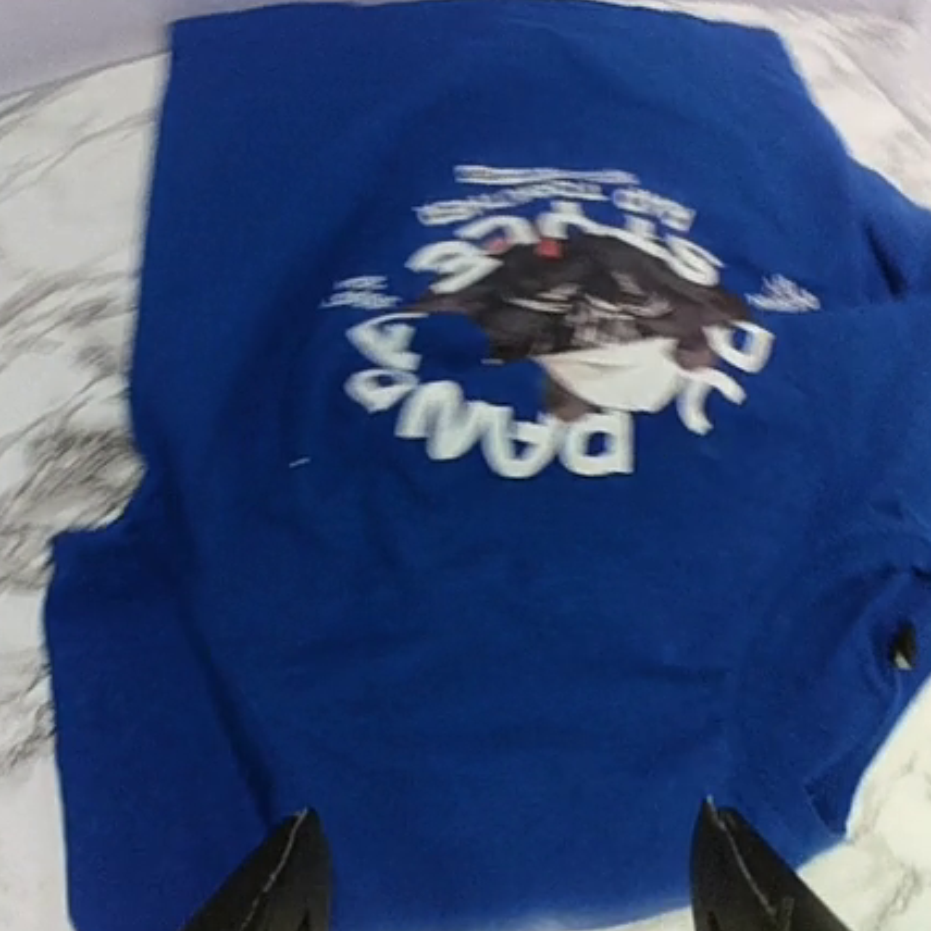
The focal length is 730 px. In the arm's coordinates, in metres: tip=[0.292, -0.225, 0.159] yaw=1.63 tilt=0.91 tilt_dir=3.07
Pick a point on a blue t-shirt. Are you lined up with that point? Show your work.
Blue t-shirt: at (560, 507)
Spot straight below the gripper: (437, 828)
Gap right in the image ≈ 0.045 m
Gap up in the image ≈ 0.119 m
Image right, in the arm's axes = (cos(yaw), sin(yaw)) = (cos(1.63), sin(1.63)) = (-0.059, 0.998)
Image up, in the arm's axes = (-sin(yaw), cos(yaw)) = (-0.998, -0.059)
Move = gap right × image right + gap up × image up = 0.045 × (-0.059, 0.998) + 0.119 × (-0.998, -0.059) = (-0.121, 0.038) m
Target = tip + move = (0.292, -0.225) + (-0.121, 0.038) = (0.171, -0.187) m
Distance to move = √((-0.121)² + 0.038²) = 0.127 m
Lined up (within 0.02 m)? 0.127 ≥ 0.02, so no
